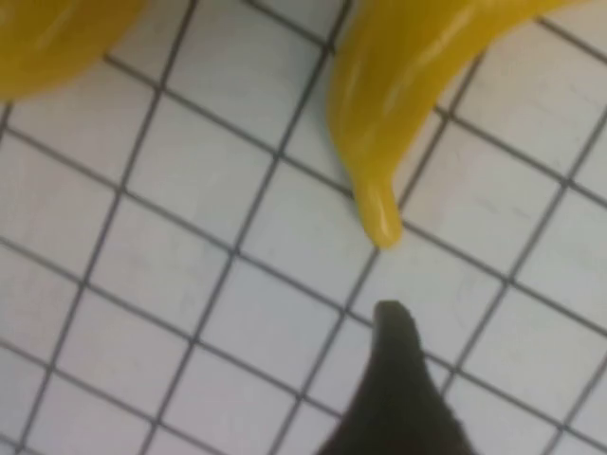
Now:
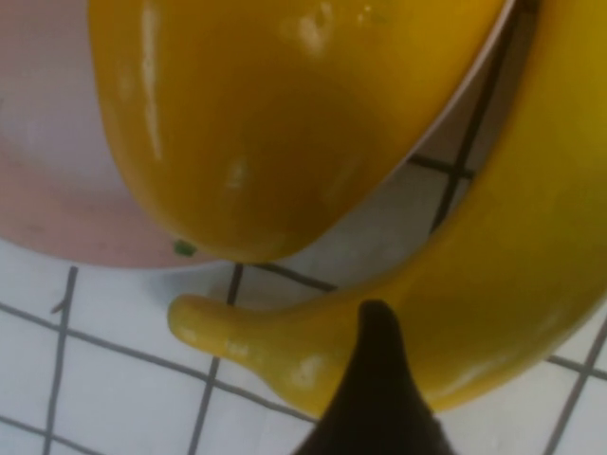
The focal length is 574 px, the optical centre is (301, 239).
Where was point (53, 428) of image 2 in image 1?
out of view
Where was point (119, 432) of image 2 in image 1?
out of view
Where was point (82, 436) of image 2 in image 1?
out of view
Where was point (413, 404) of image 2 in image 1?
on the gripper
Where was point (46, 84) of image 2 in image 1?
out of view
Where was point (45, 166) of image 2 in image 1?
out of view
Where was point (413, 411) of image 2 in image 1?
on the gripper
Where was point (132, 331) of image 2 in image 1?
out of view
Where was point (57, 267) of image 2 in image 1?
out of view
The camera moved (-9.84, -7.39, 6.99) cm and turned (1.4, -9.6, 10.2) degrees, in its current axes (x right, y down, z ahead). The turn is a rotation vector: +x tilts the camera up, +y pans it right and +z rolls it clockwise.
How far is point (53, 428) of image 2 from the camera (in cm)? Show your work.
Same point in image 1: out of view, so can't triangulate
Depth by eye ≈ 19.7 cm
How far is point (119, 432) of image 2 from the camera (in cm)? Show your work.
Same point in image 1: out of view, so can't triangulate
Depth by eye ≈ 19.2 cm
